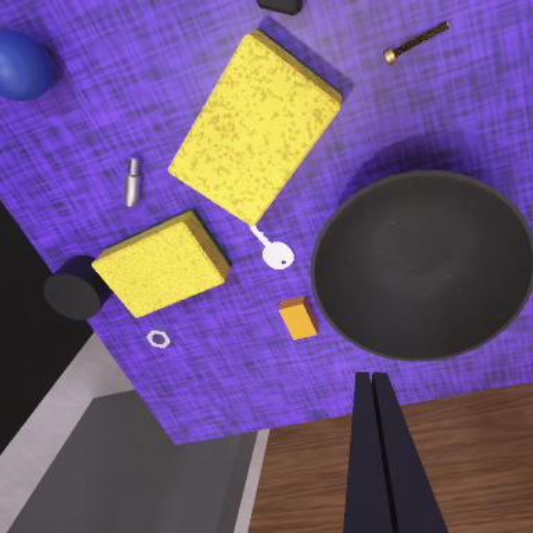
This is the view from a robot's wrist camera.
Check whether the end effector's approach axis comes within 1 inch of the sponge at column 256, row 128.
no
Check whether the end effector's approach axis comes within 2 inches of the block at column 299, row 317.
no
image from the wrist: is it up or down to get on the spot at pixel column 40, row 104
up
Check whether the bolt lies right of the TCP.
yes
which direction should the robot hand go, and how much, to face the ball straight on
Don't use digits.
eight inches to the left / two inches up
